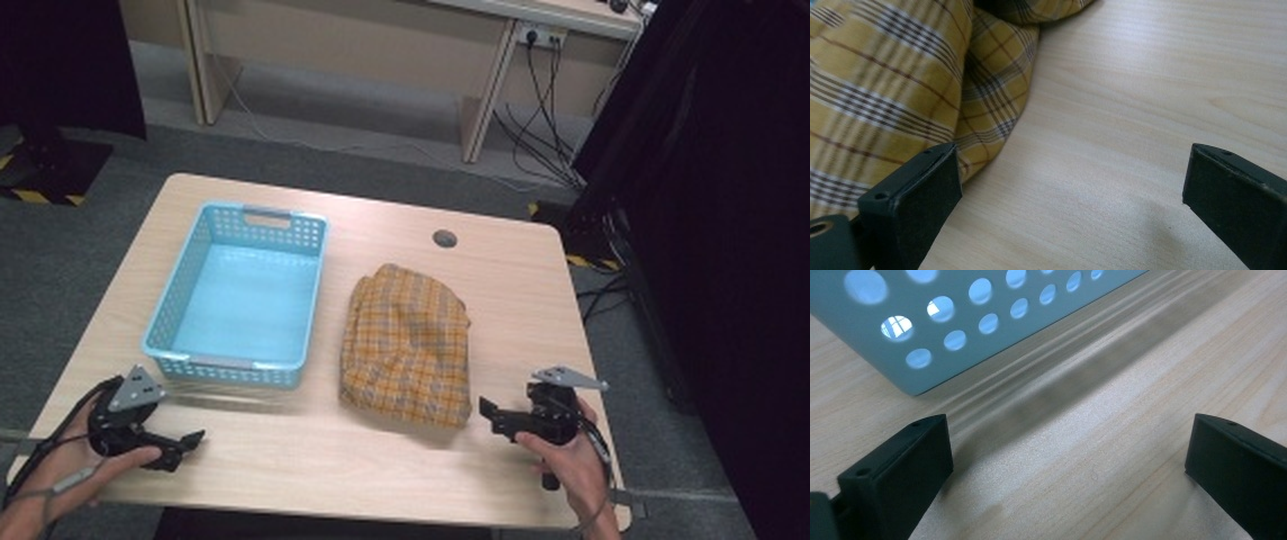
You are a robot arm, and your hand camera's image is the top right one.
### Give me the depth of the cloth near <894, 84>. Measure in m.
0.088 m.

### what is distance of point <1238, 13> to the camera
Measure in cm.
18.0 cm.

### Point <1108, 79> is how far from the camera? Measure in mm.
166 mm.

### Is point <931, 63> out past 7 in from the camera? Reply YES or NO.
NO.

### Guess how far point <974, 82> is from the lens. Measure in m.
0.154 m.

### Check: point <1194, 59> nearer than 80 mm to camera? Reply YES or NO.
NO.

